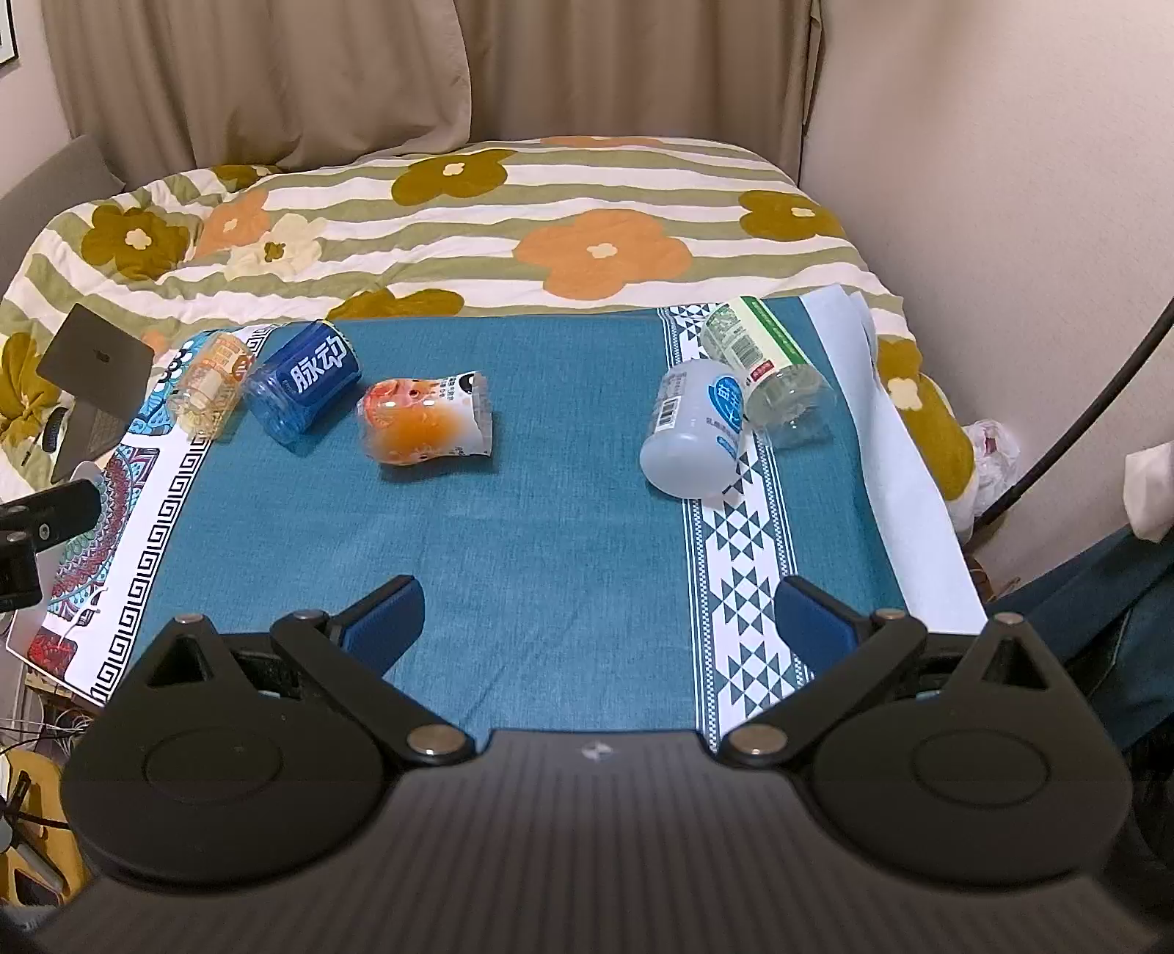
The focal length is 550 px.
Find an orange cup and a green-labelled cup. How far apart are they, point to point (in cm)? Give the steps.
Orange cup: at (426, 419), depth ≈ 33.6 cm
Green-labelled cup: at (764, 371), depth ≈ 35.5 cm
Offset across the image ≈ 22.3 cm
Depth offset = 35.5 − 33.6 = 1.9 cm
Total distance = √(offset across the image² + depth offset²) = √(22.3² + 1.9²) = 22.4 cm
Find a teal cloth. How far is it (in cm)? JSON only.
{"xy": [558, 514], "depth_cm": 35.2}
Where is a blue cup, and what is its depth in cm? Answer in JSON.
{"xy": [303, 382], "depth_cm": 36.3}
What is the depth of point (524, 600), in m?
0.31
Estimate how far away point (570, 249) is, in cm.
87.6
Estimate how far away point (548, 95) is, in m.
1.23
